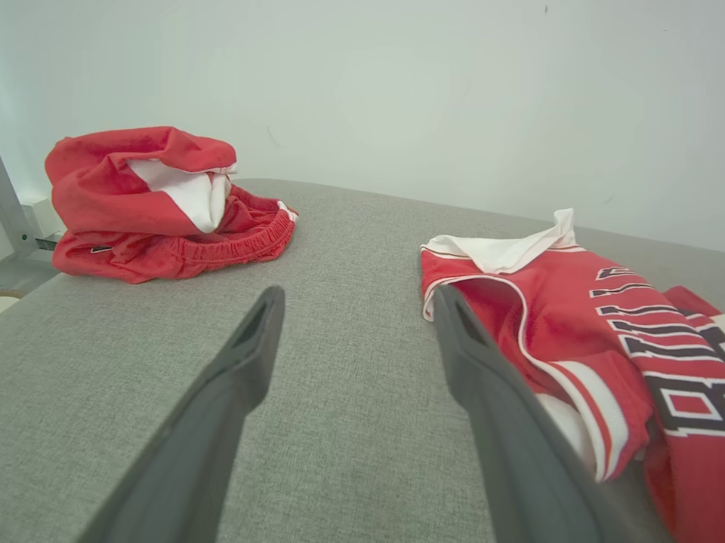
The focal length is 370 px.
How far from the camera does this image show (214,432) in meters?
0.066

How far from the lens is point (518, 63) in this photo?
0.555 m

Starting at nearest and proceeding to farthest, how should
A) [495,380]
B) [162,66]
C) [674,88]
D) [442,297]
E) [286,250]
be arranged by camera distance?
[495,380] < [442,297] < [286,250] < [674,88] < [162,66]

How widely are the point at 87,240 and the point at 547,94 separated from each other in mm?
622

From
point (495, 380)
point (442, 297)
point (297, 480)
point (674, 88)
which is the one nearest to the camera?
point (495, 380)

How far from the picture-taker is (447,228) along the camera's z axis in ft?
1.350

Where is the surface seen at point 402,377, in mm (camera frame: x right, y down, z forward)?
(26, 68, 232)

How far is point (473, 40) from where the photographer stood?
1.809 feet

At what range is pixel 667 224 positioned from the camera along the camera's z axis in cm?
61.7

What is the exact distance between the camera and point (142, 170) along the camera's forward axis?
0.895ft

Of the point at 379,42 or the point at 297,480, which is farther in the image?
the point at 379,42

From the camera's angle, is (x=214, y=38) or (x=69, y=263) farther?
(x=214, y=38)

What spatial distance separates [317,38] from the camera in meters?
0.587

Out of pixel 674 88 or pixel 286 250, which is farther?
pixel 674 88

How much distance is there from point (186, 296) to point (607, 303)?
29.3 centimetres

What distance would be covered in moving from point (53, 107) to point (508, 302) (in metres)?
0.933

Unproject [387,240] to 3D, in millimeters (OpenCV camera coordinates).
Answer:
(24, -30, 371)

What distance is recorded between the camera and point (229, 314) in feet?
0.886

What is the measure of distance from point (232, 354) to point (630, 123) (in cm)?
69.1

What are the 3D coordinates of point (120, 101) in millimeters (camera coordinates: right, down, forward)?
(-462, -326, 691)

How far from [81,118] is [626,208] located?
1032mm

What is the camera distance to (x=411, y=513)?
17.3 centimetres

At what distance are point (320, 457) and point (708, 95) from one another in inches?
28.07
